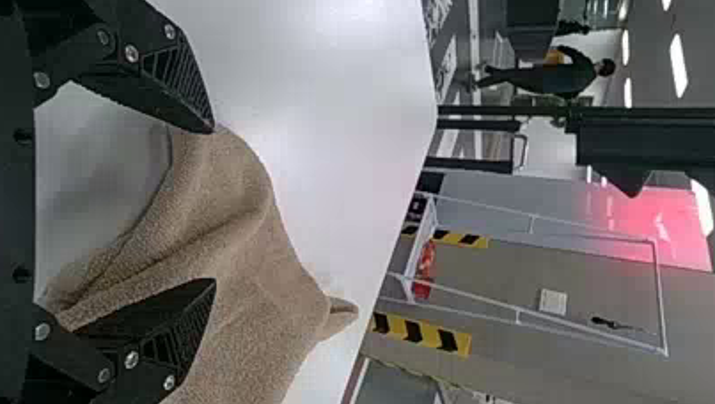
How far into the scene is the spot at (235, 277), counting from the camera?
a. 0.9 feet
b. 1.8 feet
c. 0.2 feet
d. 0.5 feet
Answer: a.
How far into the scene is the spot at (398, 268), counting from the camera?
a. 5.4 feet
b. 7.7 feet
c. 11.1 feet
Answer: b.
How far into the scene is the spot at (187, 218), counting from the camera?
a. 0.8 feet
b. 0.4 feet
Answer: a.
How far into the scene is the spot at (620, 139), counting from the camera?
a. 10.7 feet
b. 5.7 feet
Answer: b.
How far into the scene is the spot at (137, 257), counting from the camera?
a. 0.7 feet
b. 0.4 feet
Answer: a.
